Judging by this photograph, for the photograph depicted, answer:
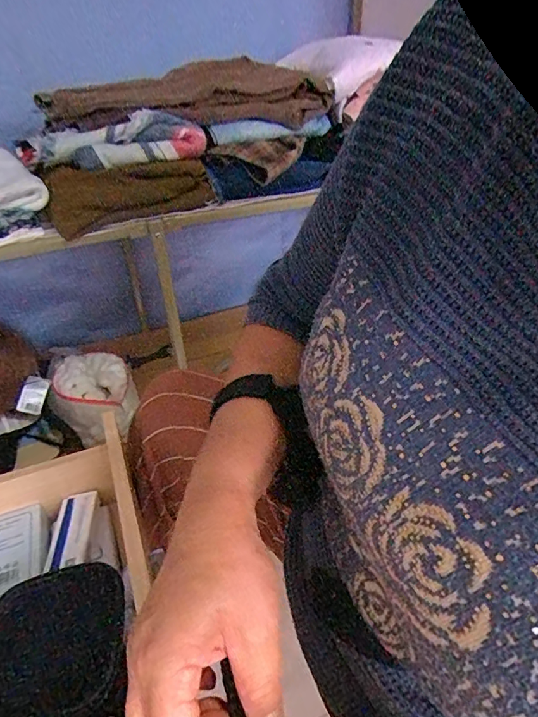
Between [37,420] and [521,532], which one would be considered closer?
[521,532]

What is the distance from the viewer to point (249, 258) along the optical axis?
1.255 m

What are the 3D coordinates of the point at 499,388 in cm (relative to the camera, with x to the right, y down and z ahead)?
(9.1, 1.2, 17.8)

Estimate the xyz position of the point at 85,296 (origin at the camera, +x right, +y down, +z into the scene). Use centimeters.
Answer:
(-43.2, -14.7, 106.3)

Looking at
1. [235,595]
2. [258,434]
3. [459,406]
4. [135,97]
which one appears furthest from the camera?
[135,97]

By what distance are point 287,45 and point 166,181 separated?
597mm

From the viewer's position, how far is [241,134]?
2.545 ft

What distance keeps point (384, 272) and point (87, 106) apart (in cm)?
70.1

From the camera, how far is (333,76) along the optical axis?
0.792 metres

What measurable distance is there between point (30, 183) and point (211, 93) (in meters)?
0.379

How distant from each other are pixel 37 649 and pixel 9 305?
2.543ft

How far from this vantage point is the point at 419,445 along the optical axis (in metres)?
0.200

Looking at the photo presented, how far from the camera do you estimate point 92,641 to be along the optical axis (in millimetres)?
413

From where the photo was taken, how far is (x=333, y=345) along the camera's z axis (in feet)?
0.819

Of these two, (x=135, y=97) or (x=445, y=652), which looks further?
(x=135, y=97)

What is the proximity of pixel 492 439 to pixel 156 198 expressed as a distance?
64.0cm

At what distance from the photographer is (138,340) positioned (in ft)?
4.115

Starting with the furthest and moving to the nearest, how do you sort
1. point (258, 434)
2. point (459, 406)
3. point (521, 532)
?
point (258, 434)
point (459, 406)
point (521, 532)

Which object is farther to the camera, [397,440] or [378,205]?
[378,205]

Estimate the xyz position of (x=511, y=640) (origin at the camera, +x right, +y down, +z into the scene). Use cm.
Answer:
(8.3, 9.7, 15.4)

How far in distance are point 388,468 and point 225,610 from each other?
106 mm

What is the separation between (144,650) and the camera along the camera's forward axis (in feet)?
0.687

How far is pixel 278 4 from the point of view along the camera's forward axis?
39.15 inches
